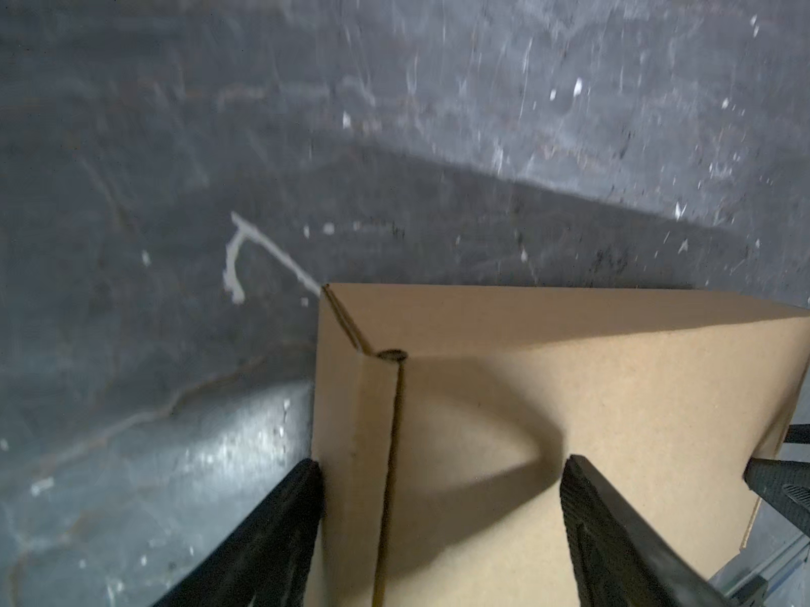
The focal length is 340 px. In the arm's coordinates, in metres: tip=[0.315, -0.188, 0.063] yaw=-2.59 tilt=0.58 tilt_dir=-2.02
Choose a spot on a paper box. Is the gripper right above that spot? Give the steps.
Paper box: at (565, 378)
Spot straight below the gripper: (441, 484)
Gap right in the picture ≈ 0.032 m
Gap up in the picture ≈ 0.026 m
Picture right, in the arm's axes = (cos(yaw), sin(yaw)) = (cos(-2.59), sin(-2.59)) = (-0.852, -0.524)
Picture up, in the arm's axes = (-sin(yaw), cos(yaw)) = (0.524, -0.852)
Move = gap right × picture right + gap up × picture up = 0.032 × (-0.852, -0.524) + 0.026 × (0.524, -0.852) = (-0.014, -0.039) m
Goal = tip + move = (0.315, -0.188) + (-0.014, -0.039) = (0.301, -0.227) m
Length of the move = √((-0.014)² + (-0.039)²) = 0.041 m
Lined up (within 0.02 m)? 0.041 ≥ 0.02, so no
